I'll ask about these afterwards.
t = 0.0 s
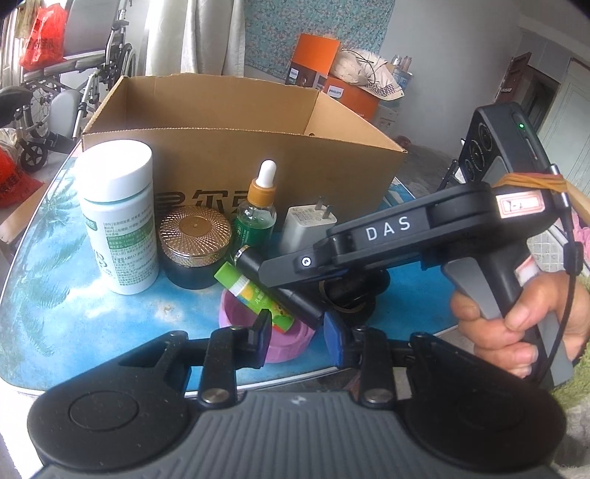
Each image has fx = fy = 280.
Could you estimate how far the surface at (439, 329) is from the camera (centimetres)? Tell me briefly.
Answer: Roughly 27.2 cm.
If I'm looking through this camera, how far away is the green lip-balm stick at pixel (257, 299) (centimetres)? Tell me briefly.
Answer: 18.9 cm, roughly.
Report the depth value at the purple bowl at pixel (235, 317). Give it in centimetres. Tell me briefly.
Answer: I'd estimate 19.6 cm.
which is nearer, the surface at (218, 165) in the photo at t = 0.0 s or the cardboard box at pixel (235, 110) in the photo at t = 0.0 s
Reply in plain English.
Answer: Closer: the surface at (218, 165) in the photo at t = 0.0 s
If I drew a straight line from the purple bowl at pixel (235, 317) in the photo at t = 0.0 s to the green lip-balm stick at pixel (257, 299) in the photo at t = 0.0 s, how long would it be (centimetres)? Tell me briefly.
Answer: About 2.5 cm.
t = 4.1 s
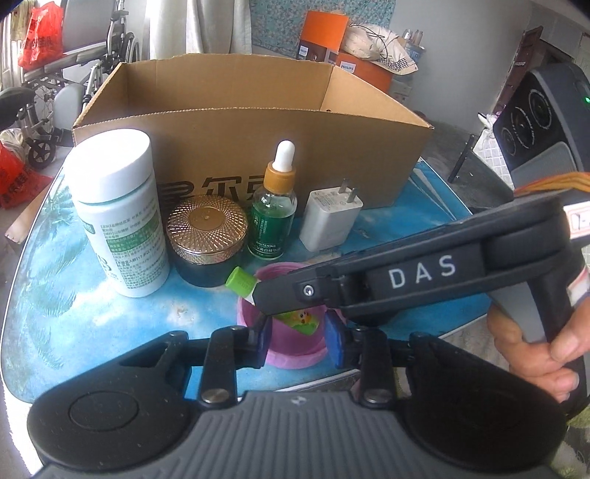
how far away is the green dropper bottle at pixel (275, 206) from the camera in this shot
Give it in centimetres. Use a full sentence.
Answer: The camera is 19.6 cm from the green dropper bottle at pixel (275, 206).
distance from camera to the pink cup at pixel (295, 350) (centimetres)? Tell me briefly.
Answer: 16.9 cm, roughly.
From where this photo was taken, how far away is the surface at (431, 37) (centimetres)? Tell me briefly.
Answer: It's about 180.2 cm away.
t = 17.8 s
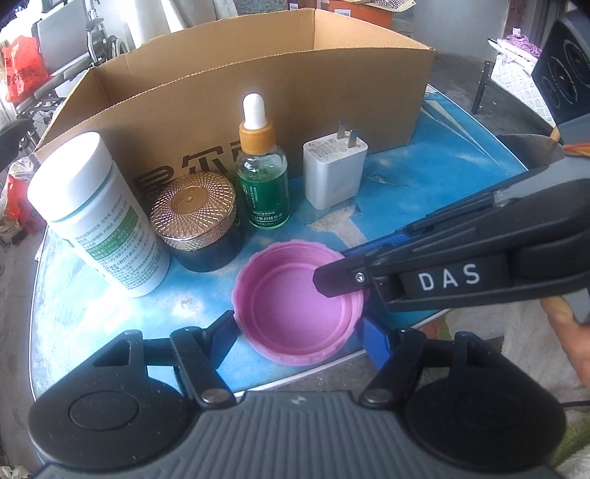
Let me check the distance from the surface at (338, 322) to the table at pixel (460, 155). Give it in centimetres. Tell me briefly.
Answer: Close to 26.2 cm.
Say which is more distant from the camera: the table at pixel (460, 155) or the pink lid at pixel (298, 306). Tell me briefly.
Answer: My answer is the table.
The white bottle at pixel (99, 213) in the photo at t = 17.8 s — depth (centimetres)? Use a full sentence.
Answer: The camera is 11.5 cm from the white bottle at pixel (99, 213) in the photo at t = 17.8 s.
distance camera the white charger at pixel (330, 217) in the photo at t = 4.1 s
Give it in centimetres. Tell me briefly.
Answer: About 22.5 cm.
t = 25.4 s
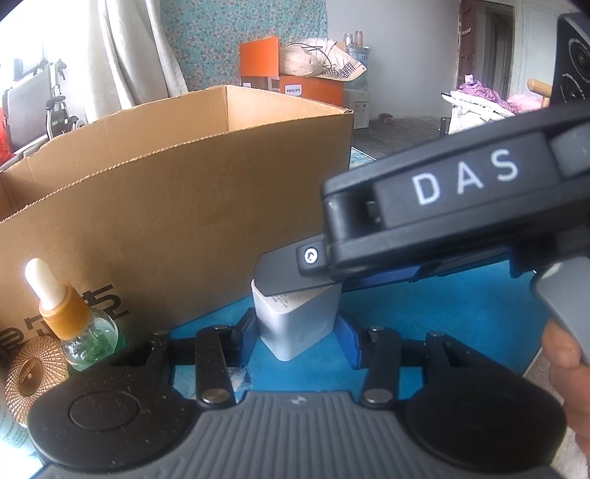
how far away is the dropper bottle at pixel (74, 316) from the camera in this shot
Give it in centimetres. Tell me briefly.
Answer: Around 8.4 cm.
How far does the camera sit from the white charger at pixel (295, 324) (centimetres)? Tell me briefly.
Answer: It's 12.4 cm away.
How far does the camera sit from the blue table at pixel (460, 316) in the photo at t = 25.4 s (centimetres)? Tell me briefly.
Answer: 17.9 cm, roughly.
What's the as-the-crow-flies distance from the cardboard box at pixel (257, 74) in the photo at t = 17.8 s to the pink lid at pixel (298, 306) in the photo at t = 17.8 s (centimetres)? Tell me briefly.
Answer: approx 14.7 cm
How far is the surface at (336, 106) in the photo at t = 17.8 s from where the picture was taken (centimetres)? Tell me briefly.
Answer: It's 19.5 cm away.
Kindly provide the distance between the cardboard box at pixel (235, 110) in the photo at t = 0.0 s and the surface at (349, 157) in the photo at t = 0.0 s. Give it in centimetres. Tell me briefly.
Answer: It's about 22.7 cm.
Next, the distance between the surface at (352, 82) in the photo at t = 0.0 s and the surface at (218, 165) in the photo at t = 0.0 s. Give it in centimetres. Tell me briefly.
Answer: ~143.1 cm
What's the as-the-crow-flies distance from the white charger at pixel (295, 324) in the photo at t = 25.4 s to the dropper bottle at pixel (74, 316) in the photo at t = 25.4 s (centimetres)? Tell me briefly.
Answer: Looks like 10.0 cm.
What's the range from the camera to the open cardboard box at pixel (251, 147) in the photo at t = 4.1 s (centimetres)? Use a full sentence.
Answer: The camera is 19.2 cm from the open cardboard box at pixel (251, 147) in the photo at t = 4.1 s.
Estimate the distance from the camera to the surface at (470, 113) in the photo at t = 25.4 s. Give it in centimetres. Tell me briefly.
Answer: It's roughly 111.6 cm from the lens.
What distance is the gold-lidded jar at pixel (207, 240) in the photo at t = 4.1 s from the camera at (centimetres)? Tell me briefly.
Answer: Maybe 17.8 cm.
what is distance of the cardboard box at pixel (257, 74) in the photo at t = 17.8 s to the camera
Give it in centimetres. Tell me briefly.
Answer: Around 14.7 cm.
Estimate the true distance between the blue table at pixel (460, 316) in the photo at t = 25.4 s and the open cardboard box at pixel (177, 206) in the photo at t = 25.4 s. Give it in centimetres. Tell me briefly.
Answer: Roughly 20.3 cm.
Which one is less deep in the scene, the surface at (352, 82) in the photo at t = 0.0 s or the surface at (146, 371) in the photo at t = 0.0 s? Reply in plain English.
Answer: Should be the surface at (146, 371) in the photo at t = 0.0 s.
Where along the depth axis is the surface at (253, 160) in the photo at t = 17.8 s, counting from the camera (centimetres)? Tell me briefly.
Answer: About 16.1 cm from the camera.
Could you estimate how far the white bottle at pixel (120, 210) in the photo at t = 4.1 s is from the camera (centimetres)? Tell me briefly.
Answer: It's 12.4 cm away.
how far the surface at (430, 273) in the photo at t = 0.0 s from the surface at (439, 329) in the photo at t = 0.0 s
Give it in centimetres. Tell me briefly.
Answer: Straight line: 9.2 cm.
